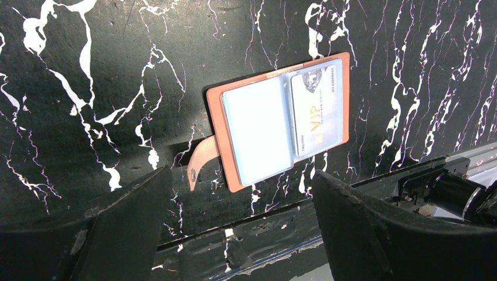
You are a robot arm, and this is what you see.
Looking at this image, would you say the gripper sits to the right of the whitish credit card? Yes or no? No
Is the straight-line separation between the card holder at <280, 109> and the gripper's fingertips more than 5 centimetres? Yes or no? Yes
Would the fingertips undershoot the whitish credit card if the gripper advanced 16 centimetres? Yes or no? No
